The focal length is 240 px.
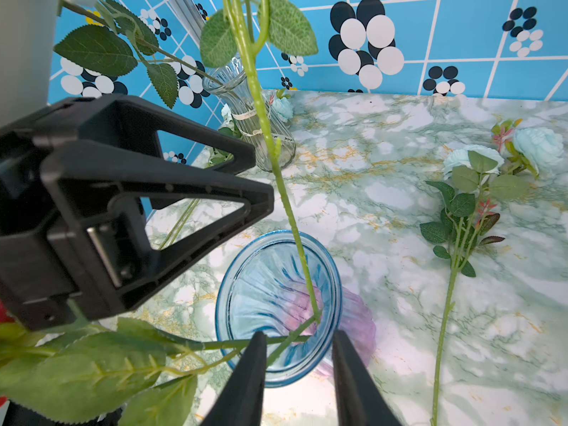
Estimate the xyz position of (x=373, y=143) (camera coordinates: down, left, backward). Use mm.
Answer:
(-134, -187, -485)

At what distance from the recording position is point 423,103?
0.488m

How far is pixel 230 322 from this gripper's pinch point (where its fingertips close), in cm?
11.3

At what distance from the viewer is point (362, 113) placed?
1.765 ft

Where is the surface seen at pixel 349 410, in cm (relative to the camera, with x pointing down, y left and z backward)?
(5.4, -1.9, -7.0)

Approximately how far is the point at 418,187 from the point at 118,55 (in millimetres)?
447

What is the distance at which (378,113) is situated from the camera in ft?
1.701

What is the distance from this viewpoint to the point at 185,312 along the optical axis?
1.498 feet

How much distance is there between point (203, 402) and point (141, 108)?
0.144 meters

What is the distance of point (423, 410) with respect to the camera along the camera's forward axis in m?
0.275

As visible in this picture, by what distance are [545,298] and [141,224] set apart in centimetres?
42.9

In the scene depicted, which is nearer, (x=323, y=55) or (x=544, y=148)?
(x=544, y=148)

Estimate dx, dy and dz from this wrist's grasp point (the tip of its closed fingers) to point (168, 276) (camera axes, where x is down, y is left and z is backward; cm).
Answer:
(-2.0, 6.0, -2.2)

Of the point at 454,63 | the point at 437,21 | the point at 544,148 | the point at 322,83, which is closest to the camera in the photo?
the point at 544,148

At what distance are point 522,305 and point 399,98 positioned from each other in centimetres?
42.1

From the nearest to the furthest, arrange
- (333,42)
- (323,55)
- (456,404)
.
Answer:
(456,404)
(333,42)
(323,55)

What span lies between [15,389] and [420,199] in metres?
0.460

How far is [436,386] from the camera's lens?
0.277 m

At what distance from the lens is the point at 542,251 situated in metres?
0.302

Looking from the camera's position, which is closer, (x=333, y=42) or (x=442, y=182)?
(x=442, y=182)

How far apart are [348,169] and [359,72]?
0.758 feet

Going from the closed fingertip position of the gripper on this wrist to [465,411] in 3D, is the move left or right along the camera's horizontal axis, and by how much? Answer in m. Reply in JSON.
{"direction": "right", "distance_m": 0.198}

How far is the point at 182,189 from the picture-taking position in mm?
110

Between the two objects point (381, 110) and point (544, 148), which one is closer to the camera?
point (544, 148)

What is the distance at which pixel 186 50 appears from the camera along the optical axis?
674 mm

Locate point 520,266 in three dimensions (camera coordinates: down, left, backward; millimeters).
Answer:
(66, -312, -304)

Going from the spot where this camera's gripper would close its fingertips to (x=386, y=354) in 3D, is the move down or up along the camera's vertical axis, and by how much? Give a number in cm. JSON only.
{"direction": "down", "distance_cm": 12.5}
